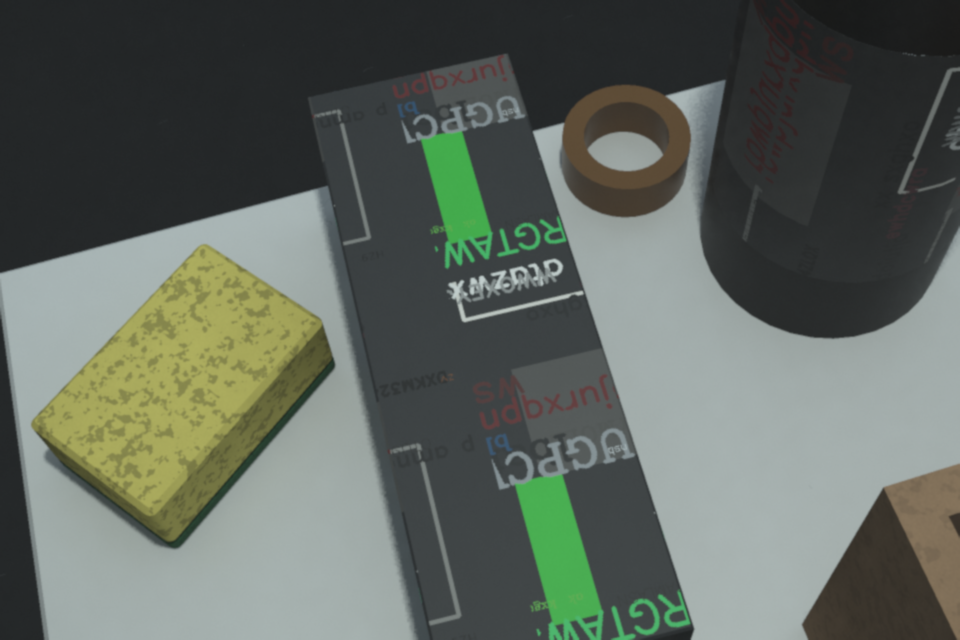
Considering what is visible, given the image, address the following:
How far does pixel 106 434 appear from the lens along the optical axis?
434mm

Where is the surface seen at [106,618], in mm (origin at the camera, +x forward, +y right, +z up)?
(440, -123, -99)

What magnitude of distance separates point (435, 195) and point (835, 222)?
12.6 cm

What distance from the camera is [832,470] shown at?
0.453 metres

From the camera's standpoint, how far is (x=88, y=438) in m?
0.433

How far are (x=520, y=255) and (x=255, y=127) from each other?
986mm

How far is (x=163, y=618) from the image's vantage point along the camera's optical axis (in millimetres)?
439

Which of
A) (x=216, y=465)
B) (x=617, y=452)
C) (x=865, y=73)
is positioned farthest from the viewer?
(x=216, y=465)

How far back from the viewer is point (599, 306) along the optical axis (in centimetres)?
48.7

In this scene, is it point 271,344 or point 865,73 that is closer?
point 865,73

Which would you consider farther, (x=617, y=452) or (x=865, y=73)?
(x=617, y=452)

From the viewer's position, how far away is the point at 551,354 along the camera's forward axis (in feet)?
1.311

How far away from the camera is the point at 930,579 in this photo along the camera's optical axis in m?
0.311

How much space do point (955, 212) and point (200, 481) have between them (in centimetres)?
25.8

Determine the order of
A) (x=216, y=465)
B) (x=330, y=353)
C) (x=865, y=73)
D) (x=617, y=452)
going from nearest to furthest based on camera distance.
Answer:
(x=865, y=73) → (x=617, y=452) → (x=216, y=465) → (x=330, y=353)

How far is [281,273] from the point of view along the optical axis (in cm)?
50.0

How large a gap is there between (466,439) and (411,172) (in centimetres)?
9.7

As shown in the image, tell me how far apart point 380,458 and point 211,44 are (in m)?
1.039

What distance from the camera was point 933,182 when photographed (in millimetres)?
393

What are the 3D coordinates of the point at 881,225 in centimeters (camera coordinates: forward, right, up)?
(41.1, 12.4, 2.9)

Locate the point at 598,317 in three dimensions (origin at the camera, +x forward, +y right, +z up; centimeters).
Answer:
(48.5, 4.3, 0.1)

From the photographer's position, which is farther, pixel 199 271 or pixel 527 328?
pixel 199 271

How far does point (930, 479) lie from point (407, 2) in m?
1.182
